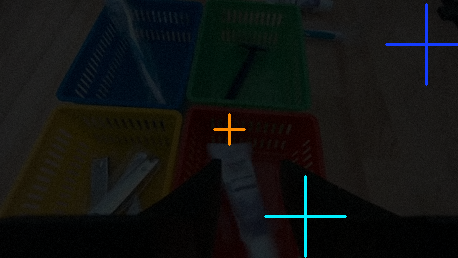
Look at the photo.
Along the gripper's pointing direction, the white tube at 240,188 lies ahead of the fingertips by 61 millimetres.
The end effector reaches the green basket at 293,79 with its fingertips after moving 57 millimetres right, 23 millimetres up and 156 millimetres forward.
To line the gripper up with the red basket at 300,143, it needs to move 53 millimetres right.
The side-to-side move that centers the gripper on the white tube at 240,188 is 3 millimetres left.
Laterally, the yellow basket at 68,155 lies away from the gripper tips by 156 millimetres left.
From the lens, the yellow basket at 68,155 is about 206 millimetres away.
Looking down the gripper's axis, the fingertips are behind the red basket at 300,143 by 97 millimetres.
